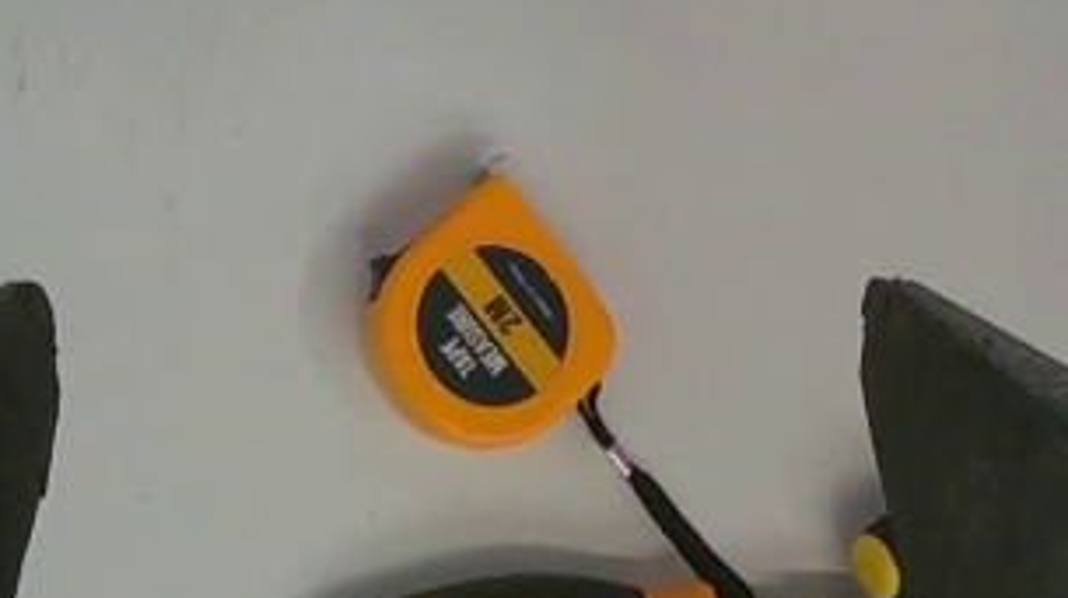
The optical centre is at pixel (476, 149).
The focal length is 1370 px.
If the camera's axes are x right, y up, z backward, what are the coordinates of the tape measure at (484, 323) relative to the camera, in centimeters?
(0.2, -4.4, -34.6)
